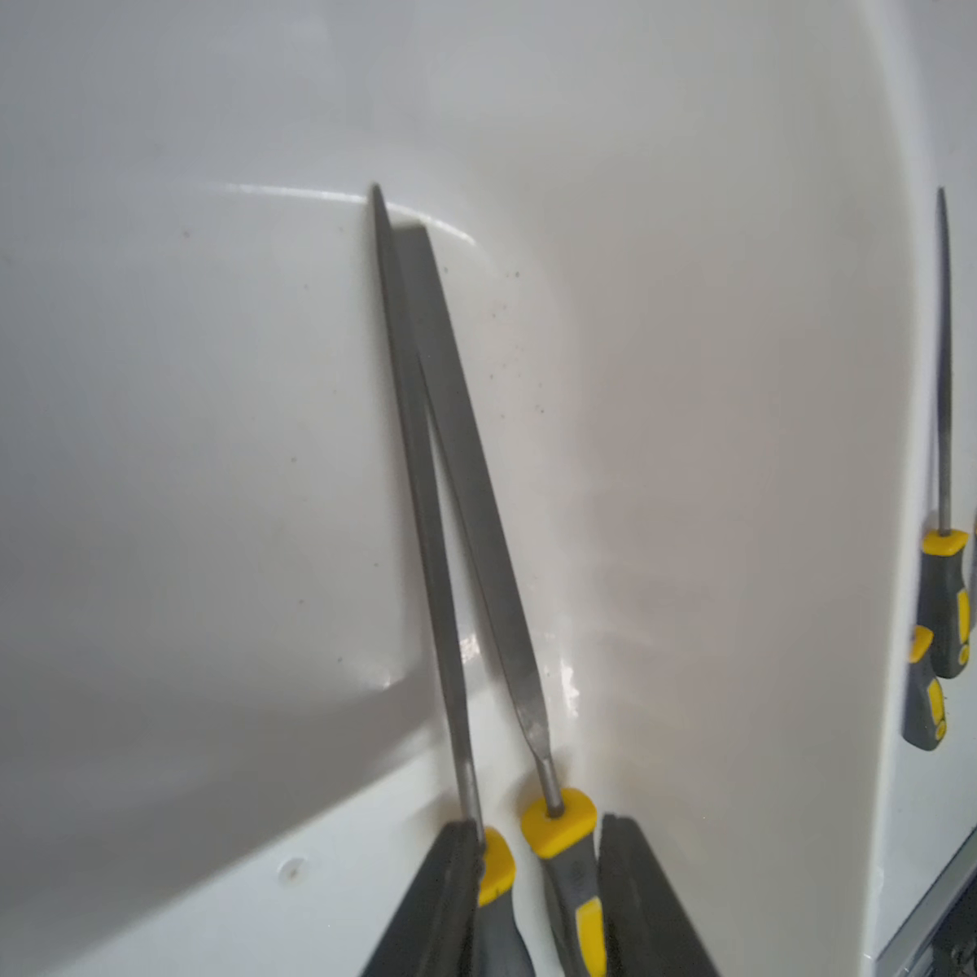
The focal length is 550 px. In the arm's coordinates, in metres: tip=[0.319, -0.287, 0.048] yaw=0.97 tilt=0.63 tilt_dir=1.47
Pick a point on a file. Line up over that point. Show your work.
File: pixel (428, 524)
Where the gripper would land: (424, 733)
Error right in the image ≈ -0.002 m
Error up in the image ≈ 0.045 m
Image right, in the arm's axes = (cos(yaw), sin(yaw)) = (cos(0.97), sin(0.97)) = (0.565, 0.825)
Image up, in the arm's axes = (-sin(yaw), cos(yaw)) = (-0.825, 0.565)
Move = error right × image right + error up × image up = -0.002 × (0.565, 0.825) + 0.045 × (-0.825, 0.565) = (-0.038, 0.024) m
Target = tip + move = (0.319, -0.287) + (-0.038, 0.024) = (0.281, -0.263) m
Length of the move = √((-0.038)² + 0.024²) = 0.045 m
Already lined up (within 0.02 m)? 0.045 ≥ 0.02, so no
